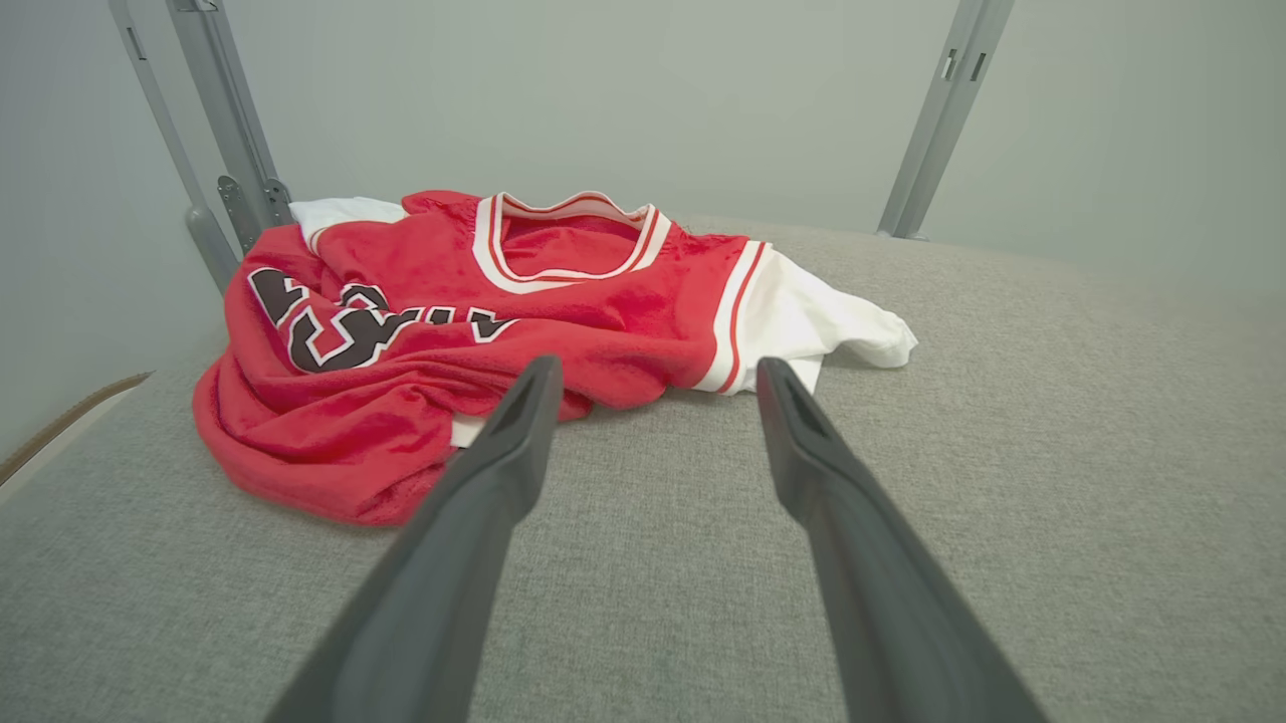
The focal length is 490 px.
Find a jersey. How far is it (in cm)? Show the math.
Position in the image: (562, 291)
Opposite edges: (203, 374), (902, 319)
Size in pixels = sqrt((902 - 203)^2 + (374 - 319)^2) = 701 px
Real size ≈ 33.2 cm
Depth = focal length * real size / size in pixels = 490 * 33.2 / 701 = 23.2 cm
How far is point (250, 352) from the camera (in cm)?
20.6
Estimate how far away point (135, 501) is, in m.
0.169
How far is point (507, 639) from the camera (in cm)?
14.8
